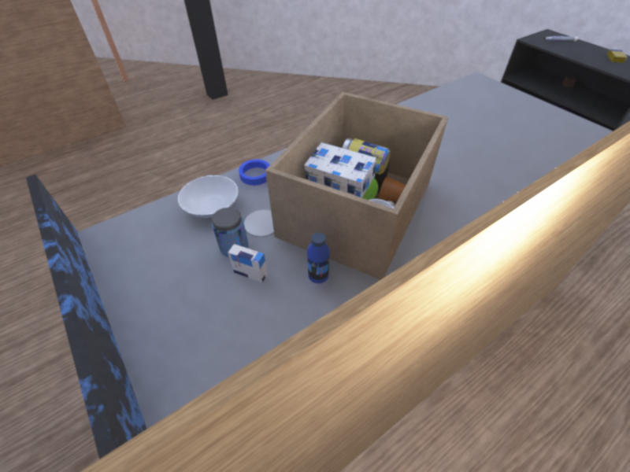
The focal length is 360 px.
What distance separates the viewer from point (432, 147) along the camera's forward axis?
0.839 metres

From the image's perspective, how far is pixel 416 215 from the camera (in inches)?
39.36

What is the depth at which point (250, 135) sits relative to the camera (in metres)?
2.628

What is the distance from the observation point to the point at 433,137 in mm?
865

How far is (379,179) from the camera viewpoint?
102.0 cm

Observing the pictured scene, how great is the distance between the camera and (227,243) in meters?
0.857

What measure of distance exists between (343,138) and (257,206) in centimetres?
34.2

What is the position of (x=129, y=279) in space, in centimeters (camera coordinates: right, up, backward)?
(-44.3, -10.4, -86.2)

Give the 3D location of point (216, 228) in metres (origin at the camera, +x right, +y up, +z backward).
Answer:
(-0.228, 0.017, -0.832)

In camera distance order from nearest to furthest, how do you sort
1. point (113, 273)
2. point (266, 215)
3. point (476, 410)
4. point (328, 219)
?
point (328, 219) < point (113, 273) < point (266, 215) < point (476, 410)

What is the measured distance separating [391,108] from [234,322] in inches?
26.82

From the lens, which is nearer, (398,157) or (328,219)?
(328,219)

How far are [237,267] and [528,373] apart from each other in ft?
4.280

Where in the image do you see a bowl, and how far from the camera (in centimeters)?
(207, 195), 105.3 centimeters

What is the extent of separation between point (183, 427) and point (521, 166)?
1191 mm

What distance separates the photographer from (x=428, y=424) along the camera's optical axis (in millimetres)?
1338

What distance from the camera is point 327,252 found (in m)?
0.787

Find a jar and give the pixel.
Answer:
(229, 230)

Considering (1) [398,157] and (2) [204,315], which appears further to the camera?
(1) [398,157]

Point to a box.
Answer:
(341, 169)
